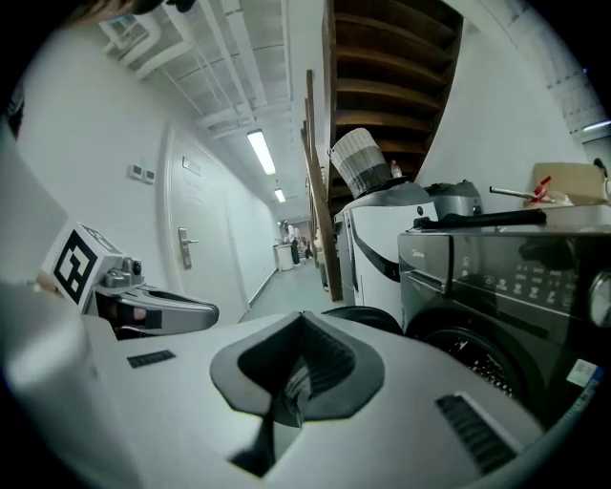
Query: In the actual world, pixel column 368, row 153 is how far from pixel column 282, row 163?
Result: ~2.51 m
Query: Please report the distance between the lens and pixel column 399, row 215.
Result: ~0.65 m
Query: Depth of pixel column 251, row 280 from the viewer?
Result: ~2.26 m
Query: Guess how far pixel column 368, row 153 is from the lens.
Result: ~0.82 m
Query: Find how much deeper pixel column 331, row 202 is than pixel column 215, row 309 in this image.
Result: ~1.67 m
Query: what depth is pixel column 282, row 163 at
Result: ~2.86 m
Query: please estimate depth for pixel column 295, row 250
Result: ~4.14 m
